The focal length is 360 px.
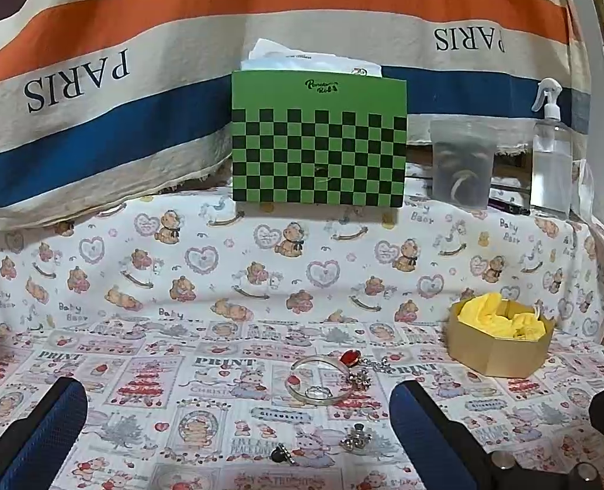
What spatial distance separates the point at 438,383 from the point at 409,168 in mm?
305

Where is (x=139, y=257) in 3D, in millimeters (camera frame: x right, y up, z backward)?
(-181, -12, -373)

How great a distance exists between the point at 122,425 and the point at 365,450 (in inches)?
6.82

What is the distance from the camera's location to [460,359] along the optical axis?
333 mm

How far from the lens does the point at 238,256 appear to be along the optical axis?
379 mm

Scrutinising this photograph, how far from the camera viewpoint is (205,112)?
37.7 cm

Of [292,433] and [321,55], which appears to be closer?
[292,433]

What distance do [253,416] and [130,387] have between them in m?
0.110

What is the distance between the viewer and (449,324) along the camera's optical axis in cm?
37.0

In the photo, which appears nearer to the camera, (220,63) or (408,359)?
(408,359)

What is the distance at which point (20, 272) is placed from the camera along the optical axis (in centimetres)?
36.6

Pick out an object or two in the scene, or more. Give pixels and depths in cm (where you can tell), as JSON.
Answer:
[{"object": "green checkered tissue box", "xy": [319, 139], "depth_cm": 33.8}, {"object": "silver bangle", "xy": [316, 379]}, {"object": "spray bottle", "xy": [550, 162]}, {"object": "gold octagonal box", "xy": [500, 346], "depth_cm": 29.6}, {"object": "clear tub", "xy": [462, 162]}]

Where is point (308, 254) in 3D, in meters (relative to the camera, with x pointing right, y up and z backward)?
(0.007, -0.010, -0.388)

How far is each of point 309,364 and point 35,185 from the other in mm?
343

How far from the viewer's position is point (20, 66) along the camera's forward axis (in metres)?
0.248

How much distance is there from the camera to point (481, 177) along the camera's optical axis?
0.407 metres

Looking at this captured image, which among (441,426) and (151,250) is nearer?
(441,426)

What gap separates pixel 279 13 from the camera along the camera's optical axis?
0.396 metres
